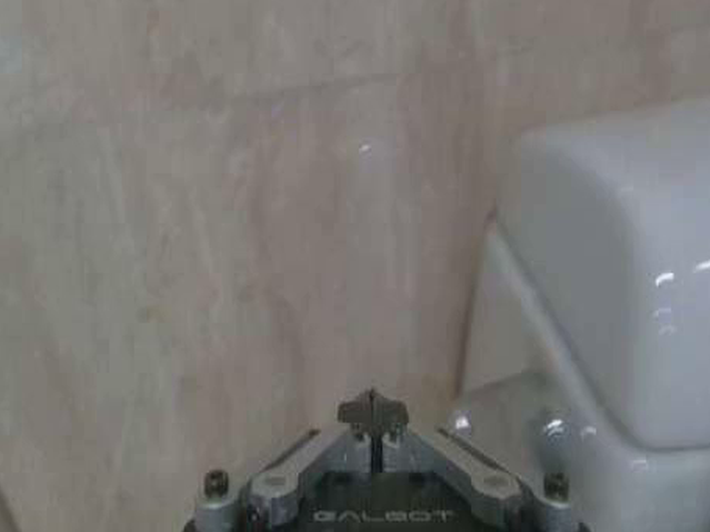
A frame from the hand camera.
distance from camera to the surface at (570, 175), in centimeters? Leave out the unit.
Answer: 23.9
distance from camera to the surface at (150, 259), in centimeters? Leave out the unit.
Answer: 33.7
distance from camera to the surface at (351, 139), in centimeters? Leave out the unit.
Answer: 32.5
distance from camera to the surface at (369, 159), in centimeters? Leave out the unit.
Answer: 33.1
